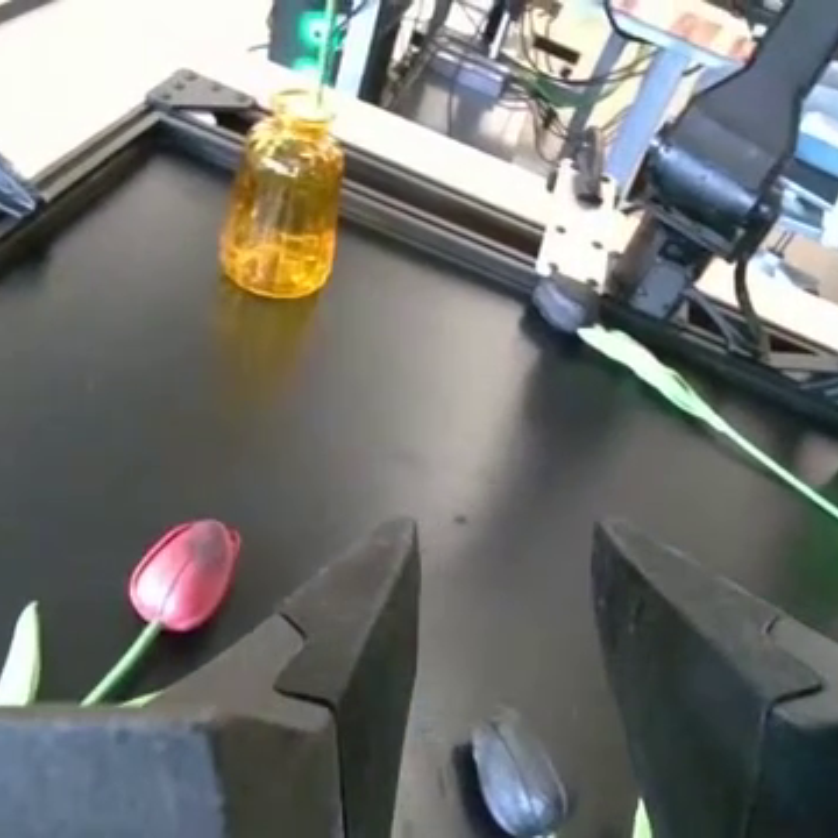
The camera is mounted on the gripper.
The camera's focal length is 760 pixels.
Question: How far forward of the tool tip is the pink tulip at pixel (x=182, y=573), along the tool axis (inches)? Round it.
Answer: Roughly 6 inches

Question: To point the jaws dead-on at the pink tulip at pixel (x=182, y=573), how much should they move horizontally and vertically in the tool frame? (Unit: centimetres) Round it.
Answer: 11 centimetres left, 10 centimetres down

